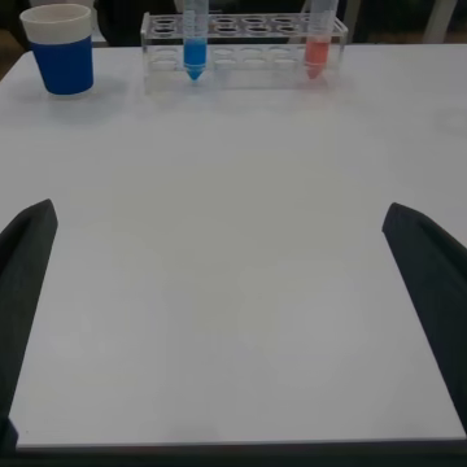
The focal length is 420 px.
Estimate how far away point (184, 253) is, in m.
0.308
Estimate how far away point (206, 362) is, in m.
0.242
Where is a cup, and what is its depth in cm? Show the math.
Pixel: (57, 23)
Opposite edges: (32, 50), (90, 49)
Apparent size = sqrt((90 - 32)**2 + (50 - 49)**2) = 58 px
Real size ~ 6.4 cm
Distance = focal length * real size / apparent size = 420 * 6.4 / 58 = 46.3 cm
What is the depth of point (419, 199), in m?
0.354
